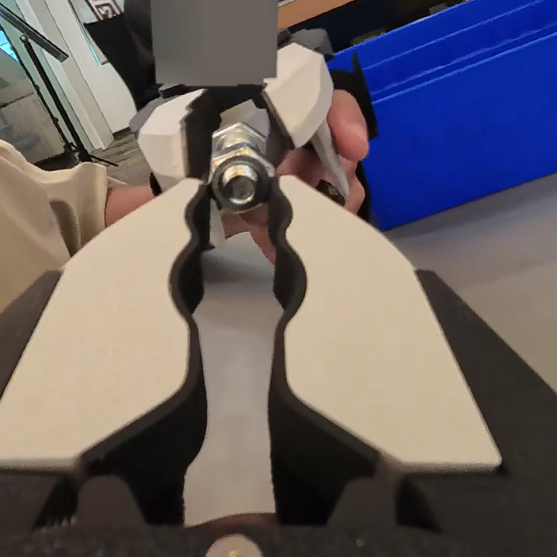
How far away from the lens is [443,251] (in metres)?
0.343

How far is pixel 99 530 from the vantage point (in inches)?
2.14

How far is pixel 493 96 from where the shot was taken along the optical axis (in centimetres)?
32.6

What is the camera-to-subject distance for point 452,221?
0.367 meters

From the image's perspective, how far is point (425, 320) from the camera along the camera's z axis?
87 mm
